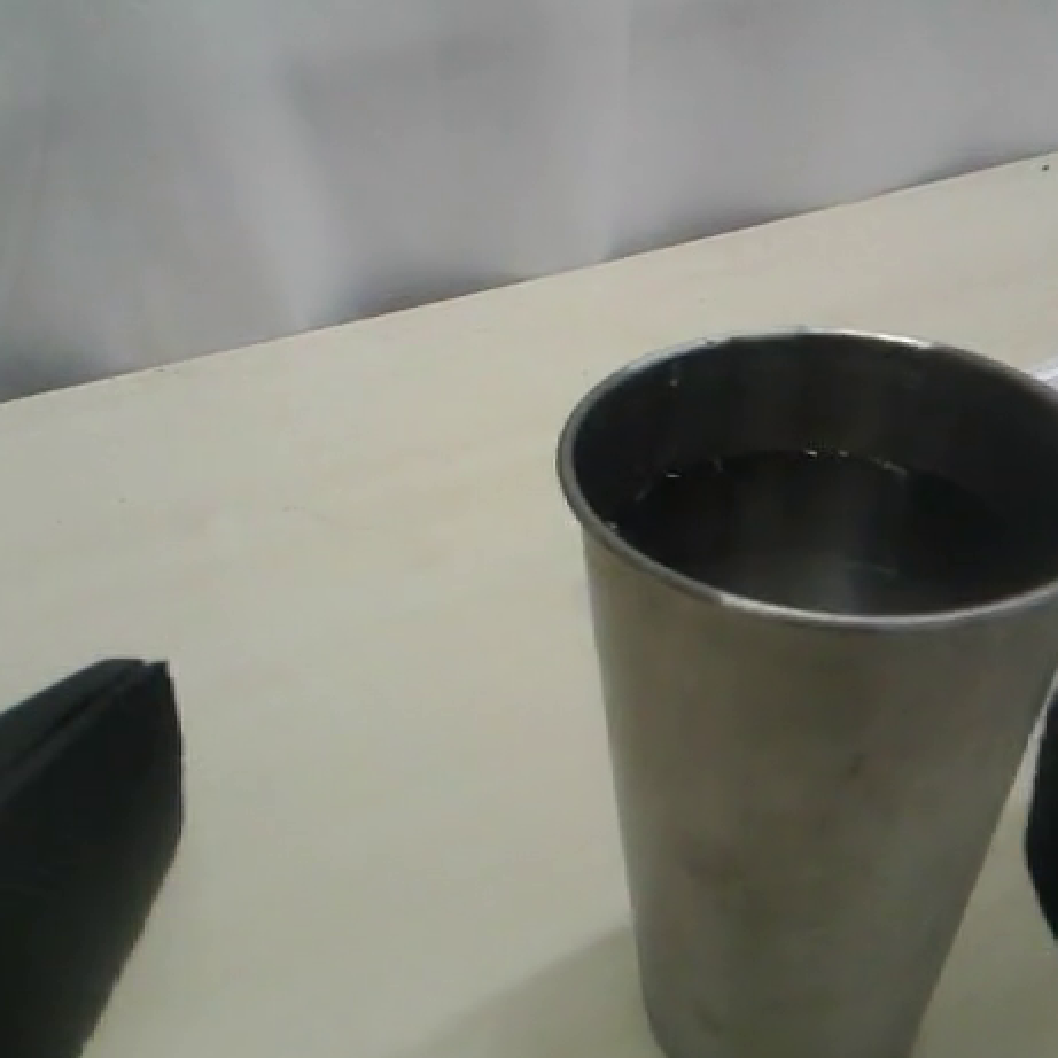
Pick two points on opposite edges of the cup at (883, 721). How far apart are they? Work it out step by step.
Real span ≈ 13.1 cm
Edge pixels: (821, 333), (929, 1001)
Span in pixels = sqrt((929 - 821)^2 + (1001 - 333)^2) = 677 px
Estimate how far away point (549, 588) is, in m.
0.383
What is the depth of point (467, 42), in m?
0.535
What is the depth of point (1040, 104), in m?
0.737
